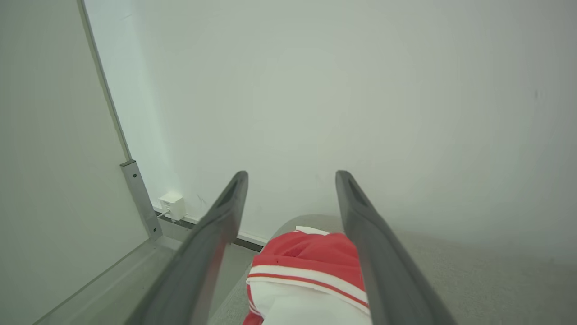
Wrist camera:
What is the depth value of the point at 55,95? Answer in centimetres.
around 48.5 centimetres
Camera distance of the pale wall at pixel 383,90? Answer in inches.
around 17.6 inches
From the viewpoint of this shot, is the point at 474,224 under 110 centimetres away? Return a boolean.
true
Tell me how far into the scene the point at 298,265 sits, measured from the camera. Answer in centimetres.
around 22.8 centimetres
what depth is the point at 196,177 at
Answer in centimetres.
around 77.6 centimetres
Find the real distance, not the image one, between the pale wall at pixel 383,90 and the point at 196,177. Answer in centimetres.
around 64.9 centimetres
